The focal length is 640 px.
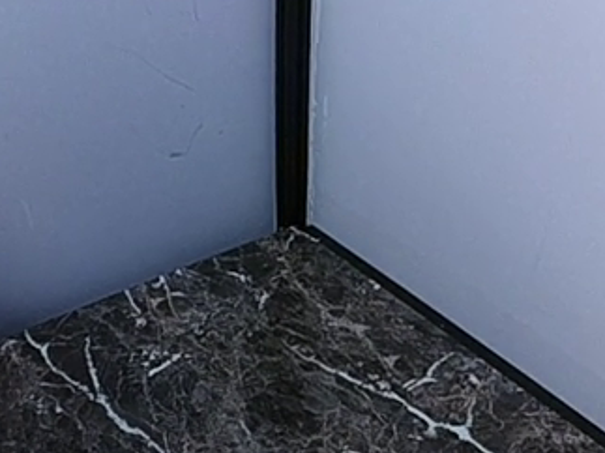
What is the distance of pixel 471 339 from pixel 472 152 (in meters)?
0.20

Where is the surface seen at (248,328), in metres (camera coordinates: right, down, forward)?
(-0.054, 0.100, 0.626)

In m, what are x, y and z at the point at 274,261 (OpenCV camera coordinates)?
(-0.032, 0.039, 0.731)

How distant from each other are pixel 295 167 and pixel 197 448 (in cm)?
40.7

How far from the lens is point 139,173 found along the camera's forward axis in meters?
0.70

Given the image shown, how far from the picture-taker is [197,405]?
53.5 centimetres

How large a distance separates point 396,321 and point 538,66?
0.950ft

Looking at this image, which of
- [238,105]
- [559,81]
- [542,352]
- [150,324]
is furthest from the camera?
[238,105]

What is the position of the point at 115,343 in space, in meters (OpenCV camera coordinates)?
(-0.184, 0.112, 0.602)

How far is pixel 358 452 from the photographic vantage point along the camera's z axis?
0.49m

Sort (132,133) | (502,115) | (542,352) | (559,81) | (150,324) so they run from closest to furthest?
(559,81)
(502,115)
(542,352)
(150,324)
(132,133)

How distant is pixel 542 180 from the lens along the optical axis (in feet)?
1.71

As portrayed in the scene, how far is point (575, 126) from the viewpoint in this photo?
479mm

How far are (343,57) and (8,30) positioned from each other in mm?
352

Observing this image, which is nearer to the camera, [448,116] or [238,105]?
[448,116]

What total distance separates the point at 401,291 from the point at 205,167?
269 millimetres

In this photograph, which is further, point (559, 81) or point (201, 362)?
point (201, 362)

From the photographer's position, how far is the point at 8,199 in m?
0.61

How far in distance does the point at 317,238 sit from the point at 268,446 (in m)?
0.33

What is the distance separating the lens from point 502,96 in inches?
20.91

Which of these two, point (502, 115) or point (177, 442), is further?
point (502, 115)

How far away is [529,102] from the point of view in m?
0.51

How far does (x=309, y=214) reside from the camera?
0.84 meters
